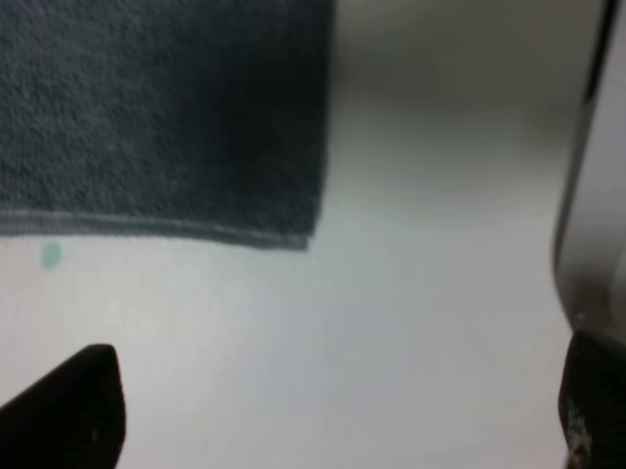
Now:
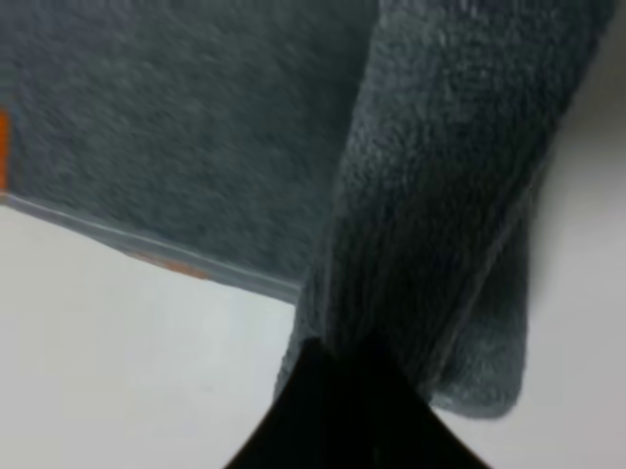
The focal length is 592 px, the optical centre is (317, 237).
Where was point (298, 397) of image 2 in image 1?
on the gripper
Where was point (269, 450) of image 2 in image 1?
on the gripper
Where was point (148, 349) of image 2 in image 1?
out of view
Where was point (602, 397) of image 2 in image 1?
[338, 402]
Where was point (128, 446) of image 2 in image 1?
out of view
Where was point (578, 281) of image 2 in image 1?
[297, 294]
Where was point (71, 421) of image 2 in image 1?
out of view
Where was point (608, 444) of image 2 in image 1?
[353, 445]
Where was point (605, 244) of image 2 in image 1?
[316, 255]
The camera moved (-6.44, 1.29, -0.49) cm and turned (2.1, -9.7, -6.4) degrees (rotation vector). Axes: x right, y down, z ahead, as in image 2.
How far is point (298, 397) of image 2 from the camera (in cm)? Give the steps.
Match in image 1: it moves with the camera, so can't triangulate
Estimated depth ≈ 9.7 cm
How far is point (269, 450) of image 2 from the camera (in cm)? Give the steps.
Match in image 1: it moves with the camera, so can't triangulate
Estimated depth ≈ 8.4 cm
